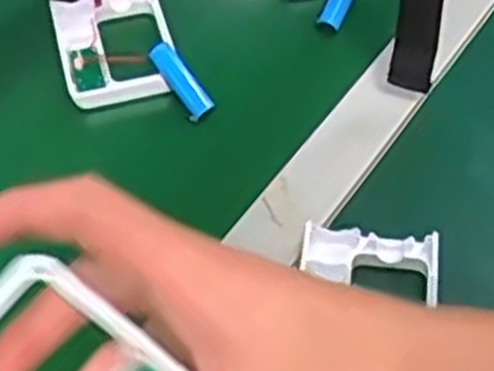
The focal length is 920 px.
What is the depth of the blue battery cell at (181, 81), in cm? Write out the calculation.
Opposite edges: (156, 44), (204, 115)
True size ≈ 5.1 cm
Size in pixels = √((204 - 156)² + (115 - 44)²) = 86 px
Distance = focal length × true size / size in pixels = 920 × 5.1 / 86 = 54.6 cm
